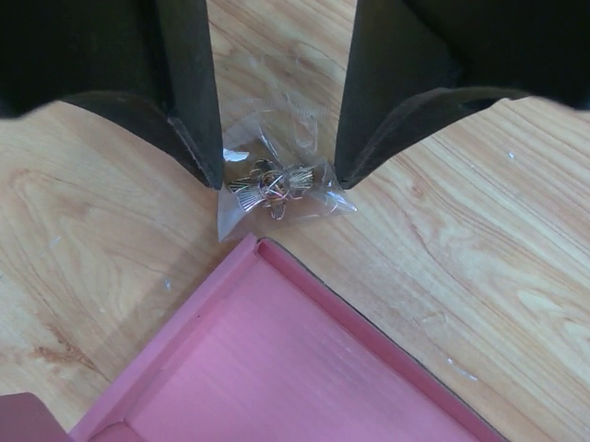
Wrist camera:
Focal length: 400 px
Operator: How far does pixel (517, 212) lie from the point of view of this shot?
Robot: 15.5 centimeters.
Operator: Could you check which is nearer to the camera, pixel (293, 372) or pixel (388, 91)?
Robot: Pixel (388, 91).
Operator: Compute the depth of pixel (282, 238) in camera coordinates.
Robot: 14.8 centimeters.
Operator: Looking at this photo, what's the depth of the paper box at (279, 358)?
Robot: 14.1 centimeters.
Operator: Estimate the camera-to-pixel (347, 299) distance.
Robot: 14.6 centimeters.
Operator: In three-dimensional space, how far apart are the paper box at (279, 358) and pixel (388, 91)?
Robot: 10.0 centimeters.
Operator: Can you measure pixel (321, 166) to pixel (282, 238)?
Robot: 3.2 centimeters.
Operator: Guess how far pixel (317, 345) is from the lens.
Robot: 14.2 centimeters.
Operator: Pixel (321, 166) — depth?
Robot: 15.4 centimeters.
